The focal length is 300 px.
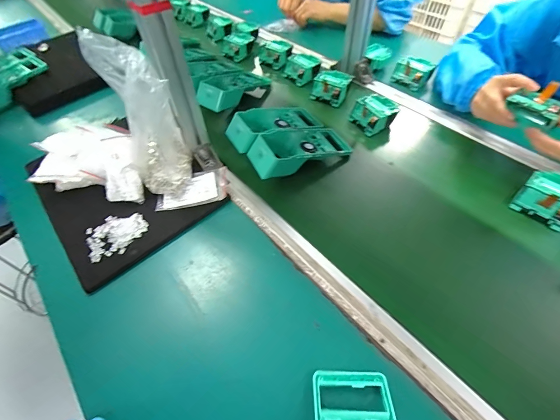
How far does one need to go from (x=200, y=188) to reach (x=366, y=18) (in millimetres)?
515

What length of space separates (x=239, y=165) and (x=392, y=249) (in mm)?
377

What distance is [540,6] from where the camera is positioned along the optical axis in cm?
58.2

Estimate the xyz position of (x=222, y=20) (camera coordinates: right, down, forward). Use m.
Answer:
(-0.181, -0.603, 0.940)

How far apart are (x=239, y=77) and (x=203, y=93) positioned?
14.3cm

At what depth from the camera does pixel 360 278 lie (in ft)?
2.179

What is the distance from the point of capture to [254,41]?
0.842m

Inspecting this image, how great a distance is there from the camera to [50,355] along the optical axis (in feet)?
4.165

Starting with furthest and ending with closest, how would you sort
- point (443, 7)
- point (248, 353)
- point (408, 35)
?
point (443, 7), point (408, 35), point (248, 353)

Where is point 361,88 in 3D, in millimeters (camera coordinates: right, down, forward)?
(200, -300, 730)

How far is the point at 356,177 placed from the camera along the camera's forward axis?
1.971 ft

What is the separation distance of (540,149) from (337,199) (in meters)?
0.353

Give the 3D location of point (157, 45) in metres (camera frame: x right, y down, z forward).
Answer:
(-0.169, -0.227, 0.409)

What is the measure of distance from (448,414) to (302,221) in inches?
14.78

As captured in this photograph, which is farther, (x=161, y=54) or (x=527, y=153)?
(x=527, y=153)

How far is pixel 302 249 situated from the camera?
17.71 inches

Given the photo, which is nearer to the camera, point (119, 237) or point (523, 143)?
point (119, 237)

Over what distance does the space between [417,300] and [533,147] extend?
0.360 metres

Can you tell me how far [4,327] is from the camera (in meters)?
1.136

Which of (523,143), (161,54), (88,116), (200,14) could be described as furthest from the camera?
(200,14)

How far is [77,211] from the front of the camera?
1.752 feet

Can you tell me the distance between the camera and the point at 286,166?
52.3cm
